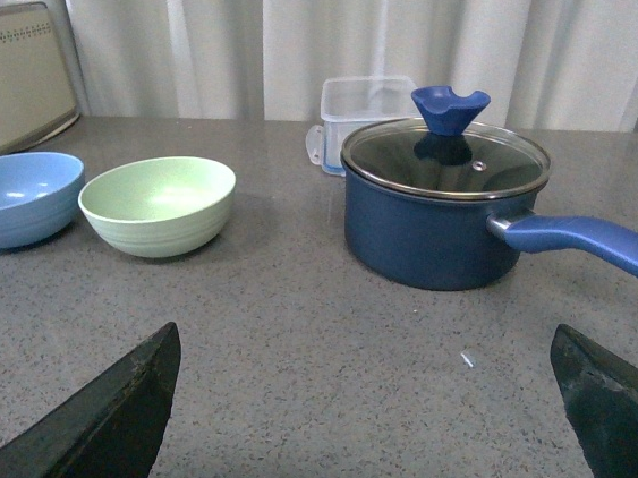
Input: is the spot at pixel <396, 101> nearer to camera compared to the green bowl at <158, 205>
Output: Nope
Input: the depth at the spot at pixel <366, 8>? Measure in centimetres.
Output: It's roughly 66.7cm from the lens.
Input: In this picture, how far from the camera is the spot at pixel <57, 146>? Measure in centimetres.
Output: About 65.6cm.
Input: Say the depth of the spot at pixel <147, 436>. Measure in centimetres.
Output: Estimated at 8.5cm.
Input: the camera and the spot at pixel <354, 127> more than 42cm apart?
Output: Yep
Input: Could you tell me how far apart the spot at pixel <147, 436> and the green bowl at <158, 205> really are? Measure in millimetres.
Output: Around 405mm.
